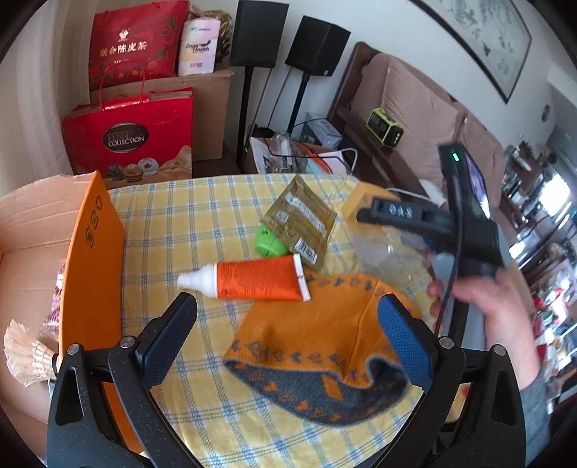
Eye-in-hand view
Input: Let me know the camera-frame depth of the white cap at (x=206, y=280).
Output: 0.186 m
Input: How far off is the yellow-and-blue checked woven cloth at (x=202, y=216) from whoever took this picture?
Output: 0.265 m
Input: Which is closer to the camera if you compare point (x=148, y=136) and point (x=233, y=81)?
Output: point (x=148, y=136)
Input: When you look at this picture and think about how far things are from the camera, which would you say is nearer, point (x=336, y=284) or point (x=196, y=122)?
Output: point (x=336, y=284)
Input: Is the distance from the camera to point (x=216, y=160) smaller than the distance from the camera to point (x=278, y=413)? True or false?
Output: false
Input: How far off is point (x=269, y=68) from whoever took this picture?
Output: 0.713 m
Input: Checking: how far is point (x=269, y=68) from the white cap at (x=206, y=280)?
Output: 0.872 m
